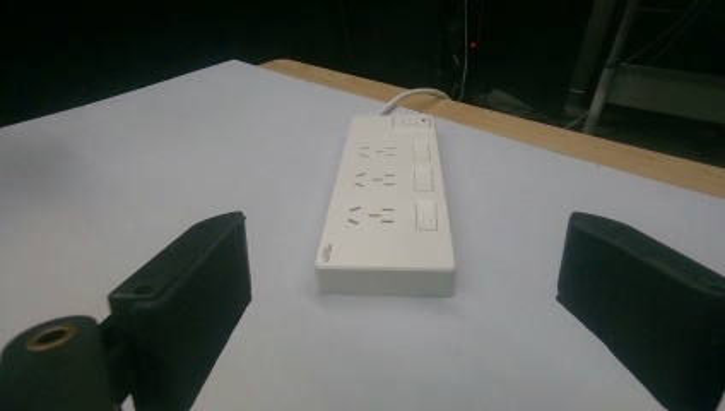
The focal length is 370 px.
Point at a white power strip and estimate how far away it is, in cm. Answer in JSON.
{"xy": [385, 244], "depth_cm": 23.5}
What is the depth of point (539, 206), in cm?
29.5
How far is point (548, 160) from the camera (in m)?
0.349
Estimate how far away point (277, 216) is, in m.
0.300
